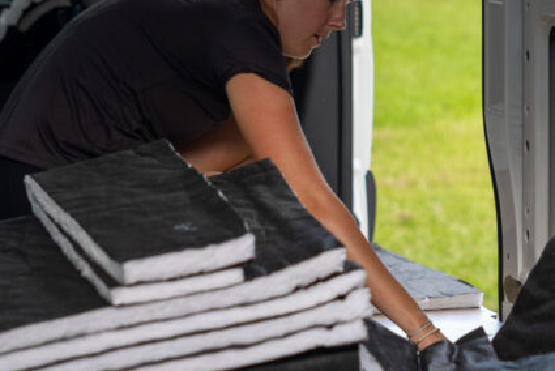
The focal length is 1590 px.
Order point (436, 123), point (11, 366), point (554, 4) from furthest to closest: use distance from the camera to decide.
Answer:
point (436, 123) > point (554, 4) > point (11, 366)

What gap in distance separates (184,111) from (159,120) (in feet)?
0.18

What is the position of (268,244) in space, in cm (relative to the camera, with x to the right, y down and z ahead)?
(-1, 6, 153)

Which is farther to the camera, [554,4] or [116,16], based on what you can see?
[116,16]

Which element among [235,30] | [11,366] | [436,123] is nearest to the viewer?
[11,366]

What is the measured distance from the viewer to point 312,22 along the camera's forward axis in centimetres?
308

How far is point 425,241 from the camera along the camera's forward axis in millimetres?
9790

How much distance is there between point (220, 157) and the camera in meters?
3.22

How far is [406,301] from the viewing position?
7.25 feet

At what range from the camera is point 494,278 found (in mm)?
9422

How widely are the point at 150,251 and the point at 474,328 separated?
752mm

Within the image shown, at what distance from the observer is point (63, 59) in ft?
10.8

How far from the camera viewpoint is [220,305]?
1417 mm

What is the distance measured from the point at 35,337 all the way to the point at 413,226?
347 inches

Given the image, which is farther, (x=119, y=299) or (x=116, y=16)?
(x=116, y=16)

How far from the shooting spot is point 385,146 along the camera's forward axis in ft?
39.7

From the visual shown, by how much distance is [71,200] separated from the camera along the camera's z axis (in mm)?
1626

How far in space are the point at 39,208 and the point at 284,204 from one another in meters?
0.27

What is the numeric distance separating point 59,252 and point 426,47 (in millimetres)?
13207

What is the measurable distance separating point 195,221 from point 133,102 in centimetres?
178

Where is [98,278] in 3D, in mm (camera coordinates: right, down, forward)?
(-161, 84, 1443)

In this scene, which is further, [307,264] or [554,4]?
[554,4]

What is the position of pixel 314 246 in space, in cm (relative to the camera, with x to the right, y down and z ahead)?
(3, 6, 149)
